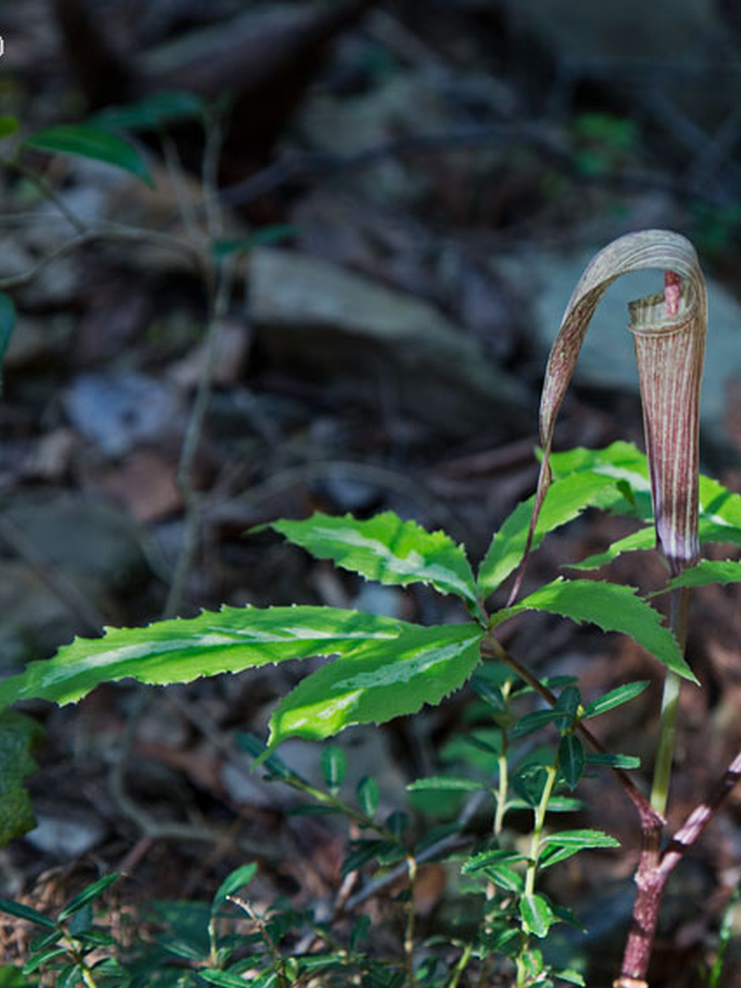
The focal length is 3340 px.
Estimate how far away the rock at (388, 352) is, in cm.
167.4
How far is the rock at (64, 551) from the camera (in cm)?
134.3
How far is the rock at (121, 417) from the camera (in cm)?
161.8
